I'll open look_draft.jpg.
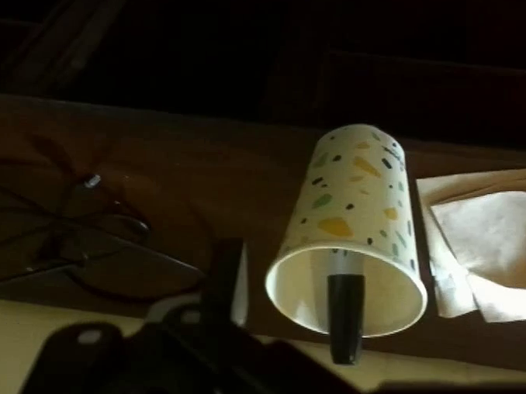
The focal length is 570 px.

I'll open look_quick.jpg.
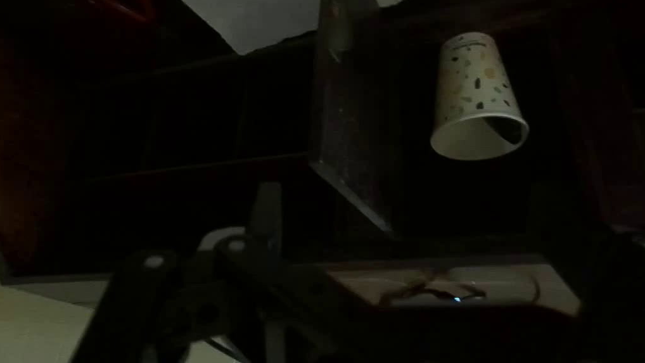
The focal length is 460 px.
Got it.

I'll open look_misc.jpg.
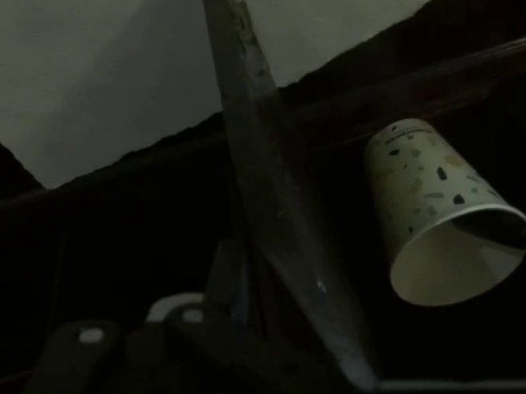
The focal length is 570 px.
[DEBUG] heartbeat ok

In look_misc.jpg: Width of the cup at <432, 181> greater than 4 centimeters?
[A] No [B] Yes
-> B
